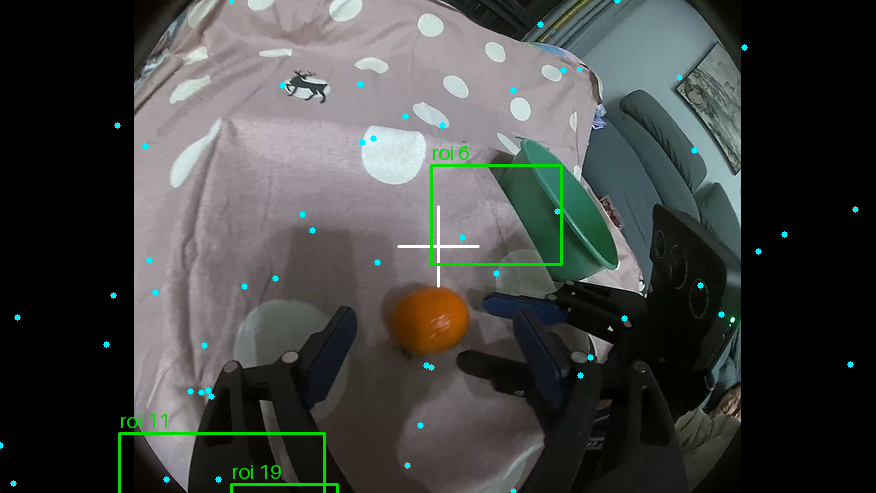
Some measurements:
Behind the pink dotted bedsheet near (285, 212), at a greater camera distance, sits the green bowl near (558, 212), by 6.0 cm.
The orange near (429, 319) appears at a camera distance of 11.7 cm.
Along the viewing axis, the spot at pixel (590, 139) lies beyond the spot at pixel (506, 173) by 42.4 cm.
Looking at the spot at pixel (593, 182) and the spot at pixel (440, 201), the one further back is the spot at pixel (593, 182).
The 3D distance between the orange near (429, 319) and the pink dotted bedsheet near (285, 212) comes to 12.0 cm.
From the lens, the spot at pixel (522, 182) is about 22.9 cm away.
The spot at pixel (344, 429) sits 8.9 cm from the camera.
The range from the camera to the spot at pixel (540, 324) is 9.5 cm.
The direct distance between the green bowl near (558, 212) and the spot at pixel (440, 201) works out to 11.5 cm.
